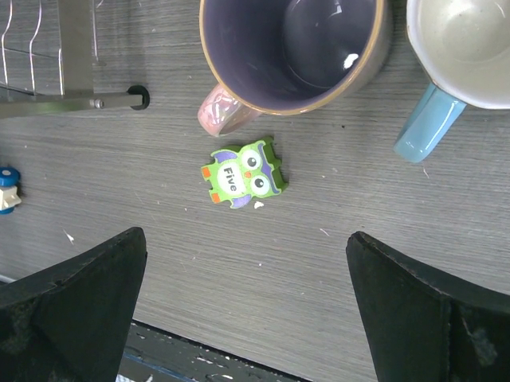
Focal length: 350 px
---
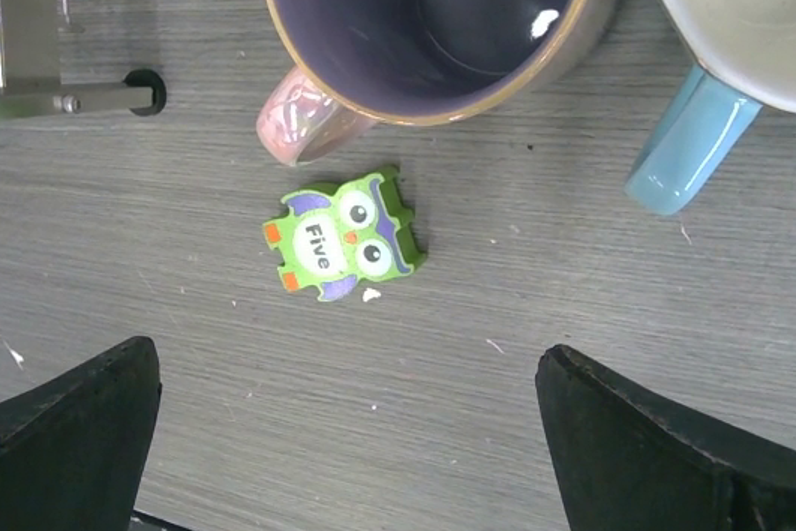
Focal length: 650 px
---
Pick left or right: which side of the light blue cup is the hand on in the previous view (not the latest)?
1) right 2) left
2
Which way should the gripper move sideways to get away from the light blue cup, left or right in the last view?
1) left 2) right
1
